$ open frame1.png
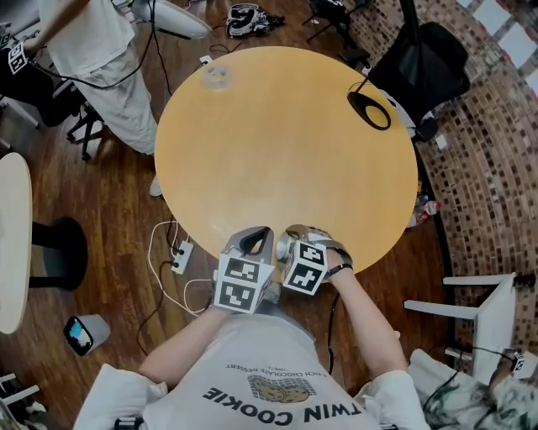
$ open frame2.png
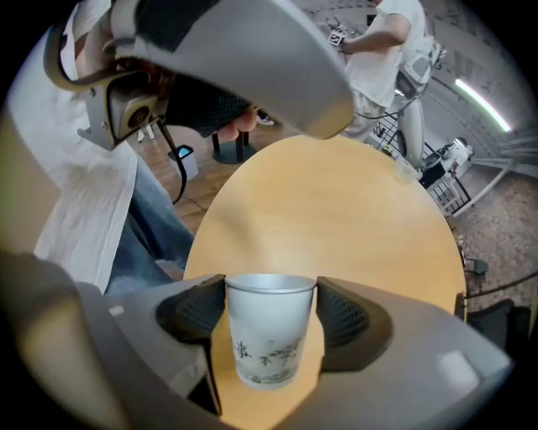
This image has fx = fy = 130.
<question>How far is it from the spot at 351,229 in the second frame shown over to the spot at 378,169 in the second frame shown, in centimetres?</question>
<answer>33.6</answer>
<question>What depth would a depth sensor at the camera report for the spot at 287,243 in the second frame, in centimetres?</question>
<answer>17.6</answer>
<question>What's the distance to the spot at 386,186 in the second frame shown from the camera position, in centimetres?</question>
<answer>30.1</answer>
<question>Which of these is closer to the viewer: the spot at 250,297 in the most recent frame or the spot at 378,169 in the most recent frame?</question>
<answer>spot at 250,297 in the most recent frame</answer>
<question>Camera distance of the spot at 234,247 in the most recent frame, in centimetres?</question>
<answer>16.5</answer>
